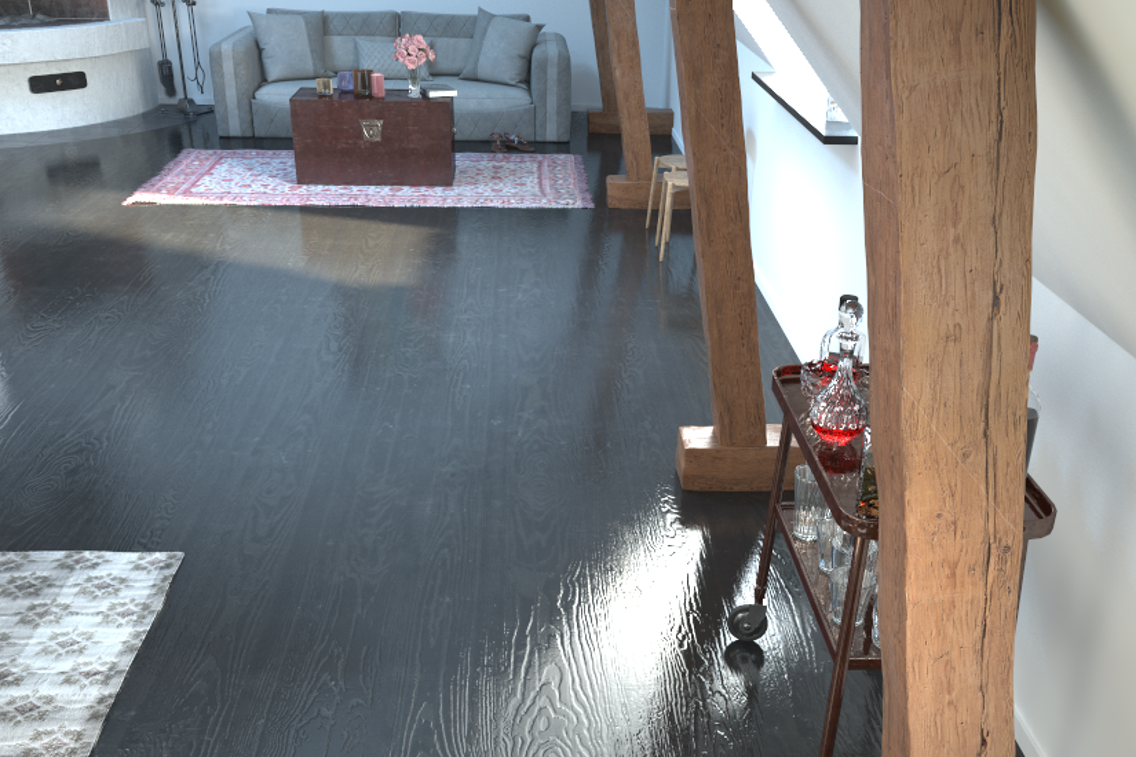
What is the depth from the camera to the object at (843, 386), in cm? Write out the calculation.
Edges: (844, 295), (843, 445)
Physical size parallel to the image plane: about 29.4 cm
Size in pixels = sqrt((844 - 843)^2 + (445 - 295)^2) = 150 px
Focal length: about 1220 px
Depth = focal length * physical size / size in pixels = 1220 * 29.4 / 150 = 239.1 cm
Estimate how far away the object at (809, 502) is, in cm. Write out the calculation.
Edges: (806, 464), (804, 541)
Physical size parallel to the image plane: about 17.1 cm
Size in pixels = sqrt((806 - 804)^2 + (541 - 464)^2) = 77 px
Depth = focal length * physical size / size in pixels = 1220 * 17.1 / 77 = 270.9 cm
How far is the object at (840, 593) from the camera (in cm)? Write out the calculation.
Edges: (839, 566), (839, 625)
Physical size parallel to the image plane: about 11.6 cm
Size in pixels = 625 - 566 = 59 px
Depth = focal length * physical size / size in pixels = 1220 * 11.6 / 59 = 239.9 cm
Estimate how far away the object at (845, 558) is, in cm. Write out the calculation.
Edges: (843, 531), (843, 581)
Physical size parallel to the image plane: about 10.2 cm
Size in pixels = 581 - 531 = 50 px
Depth = focal length * physical size / size in pixels = 1220 * 10.2 / 50 = 248.9 cm
